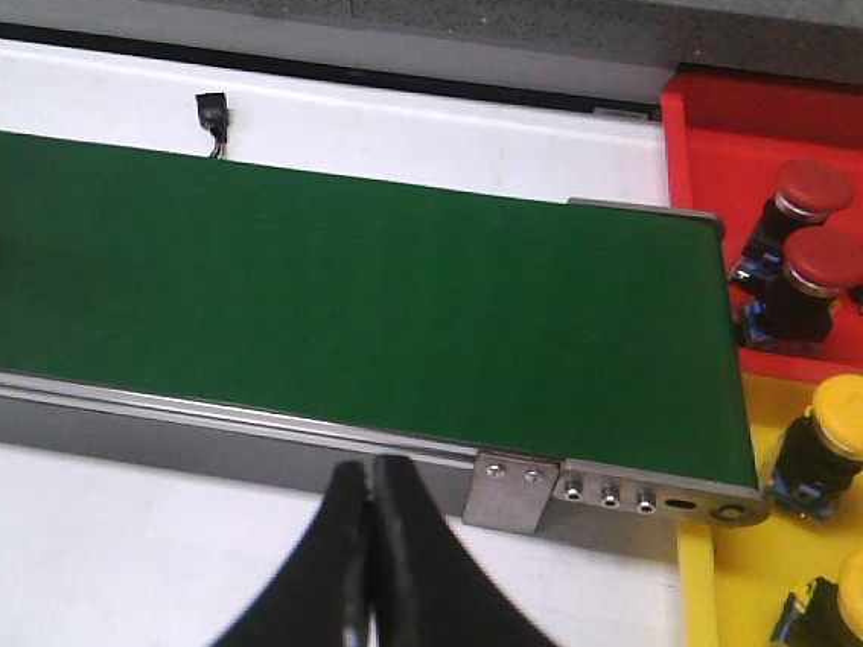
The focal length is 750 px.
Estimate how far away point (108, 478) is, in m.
0.365
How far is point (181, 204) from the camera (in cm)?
38.4
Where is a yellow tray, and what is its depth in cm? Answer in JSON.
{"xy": [738, 573], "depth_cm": 33.7}
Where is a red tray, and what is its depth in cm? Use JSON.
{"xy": [732, 125], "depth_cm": 51.9}
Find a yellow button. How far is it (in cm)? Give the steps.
Position in the image: (837, 399)
Edges: (837, 376), (837, 446)
Span in the image = 446 - 376 = 70 px
Actual span ≈ 3.0 cm
Depth = focal length × actual span / span in the image = 750 × 3.0 / 70 = 32.1 cm
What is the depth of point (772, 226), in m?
0.409
